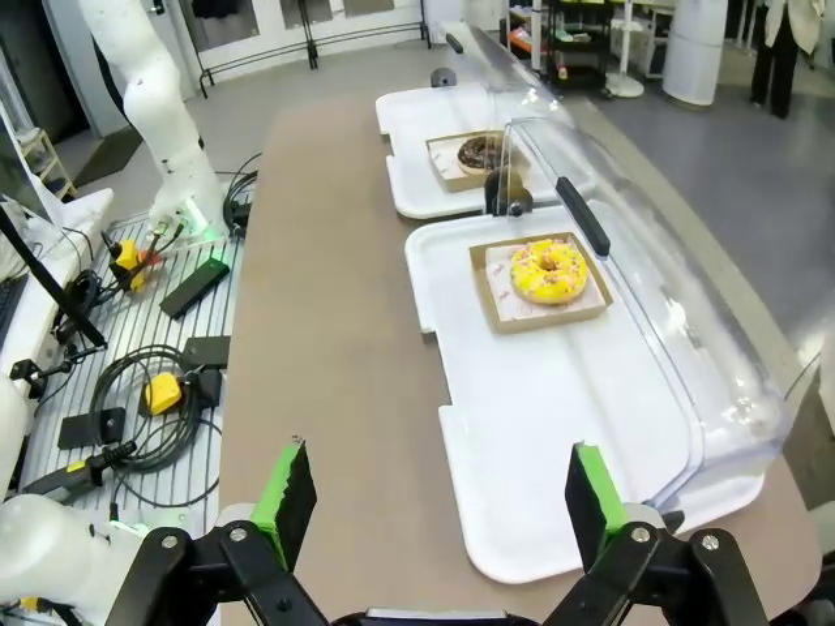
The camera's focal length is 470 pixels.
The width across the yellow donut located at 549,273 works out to 9 cm.
